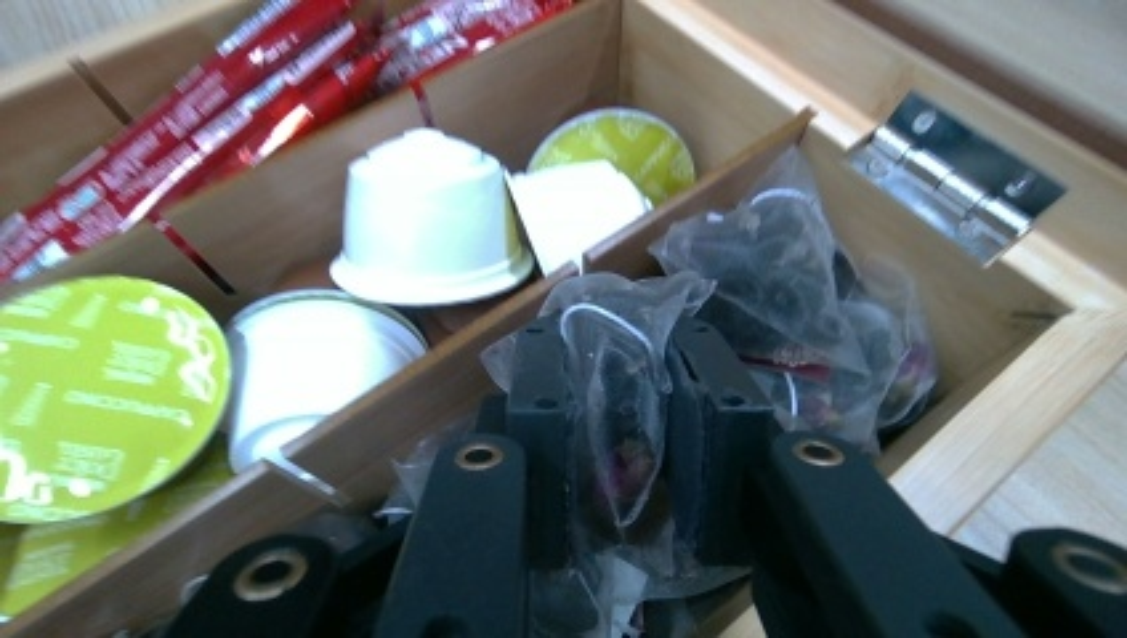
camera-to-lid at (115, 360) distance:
12.0 centimetres
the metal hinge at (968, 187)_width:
2.1 centimetres
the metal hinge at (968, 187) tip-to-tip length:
3.7 centimetres
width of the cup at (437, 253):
4.1 centimetres
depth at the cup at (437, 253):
13.5 centimetres
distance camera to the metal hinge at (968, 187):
12.6 centimetres
